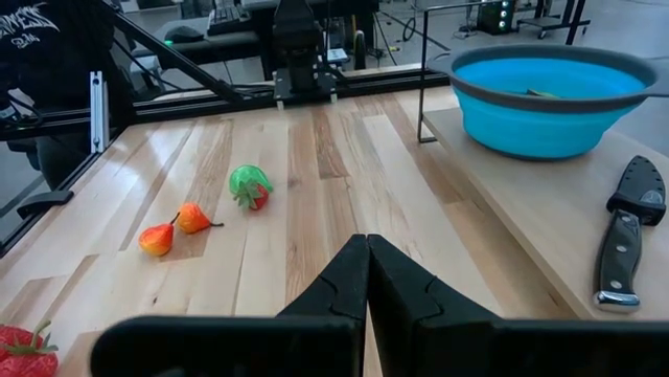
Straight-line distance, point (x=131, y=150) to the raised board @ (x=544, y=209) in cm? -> 61.2
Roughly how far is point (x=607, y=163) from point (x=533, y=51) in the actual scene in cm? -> 18.0
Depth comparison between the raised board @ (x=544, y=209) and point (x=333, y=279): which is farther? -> raised board @ (x=544, y=209)
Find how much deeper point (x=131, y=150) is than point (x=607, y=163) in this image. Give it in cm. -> 24.4
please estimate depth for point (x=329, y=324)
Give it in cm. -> 3.5
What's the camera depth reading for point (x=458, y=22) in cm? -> 456.3
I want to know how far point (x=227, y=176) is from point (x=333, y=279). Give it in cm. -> 43.8
